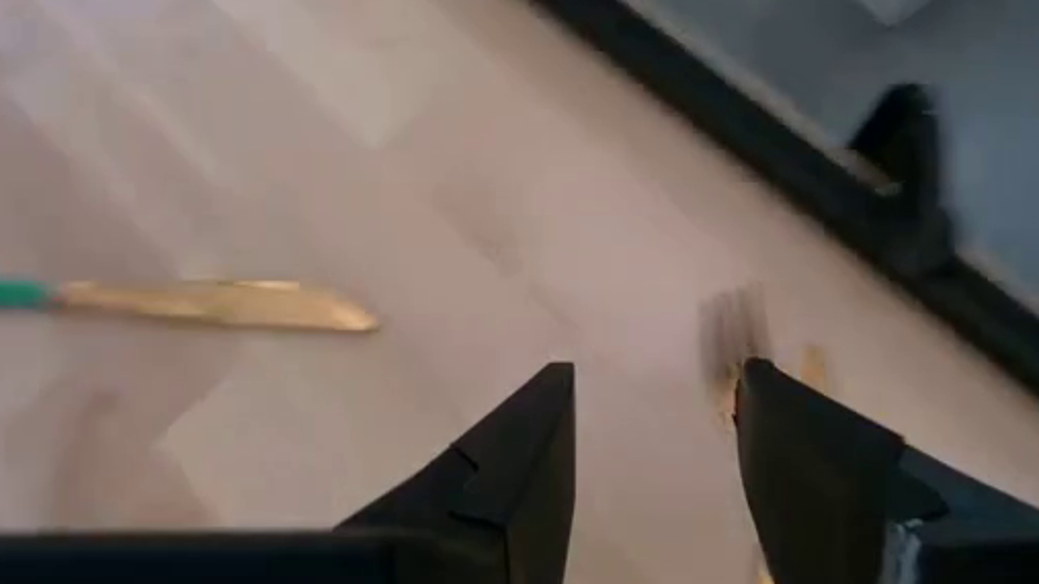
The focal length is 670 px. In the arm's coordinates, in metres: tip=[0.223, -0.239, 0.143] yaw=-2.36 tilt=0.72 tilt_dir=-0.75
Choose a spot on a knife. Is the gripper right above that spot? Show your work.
Knife: at (208, 304)
Spot straight below the gripper: (635, 478)
Offset right in the picture: about -0.169 m
Offset up in the picture: about 0.065 m
Picture right, in the arm's axes = (cos(yaw), sin(yaw)) = (cos(-2.36), sin(-2.36)) = (-0.710, -0.704)
Picture up, in the arm's axes = (-sin(yaw), cos(yaw)) = (0.704, -0.710)
Move = offset right * picture right + offset up * picture up = -0.169 * (-0.710, -0.704) + 0.065 * (0.704, -0.710) = (0.166, 0.073) m
Target = tip + move = (0.223, -0.239) + (0.166, 0.073) = (0.389, -0.166) m
Length of the move = sqrt(0.166^2 + 0.073^2) = 0.181 m
Lined up (within 0.02 m)? 0.181 >= 0.02, so no
